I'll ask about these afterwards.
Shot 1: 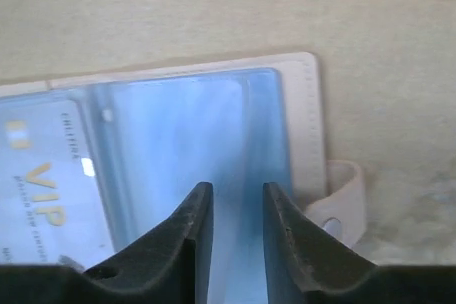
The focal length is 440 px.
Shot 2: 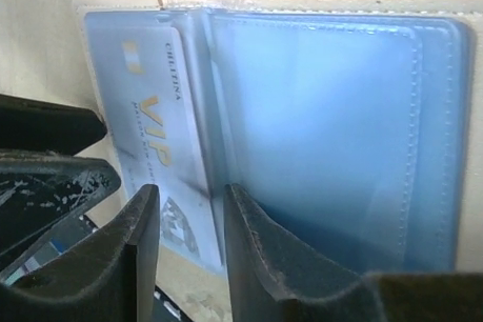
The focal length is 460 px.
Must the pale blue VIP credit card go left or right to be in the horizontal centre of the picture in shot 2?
right
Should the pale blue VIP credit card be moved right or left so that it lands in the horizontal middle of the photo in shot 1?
right
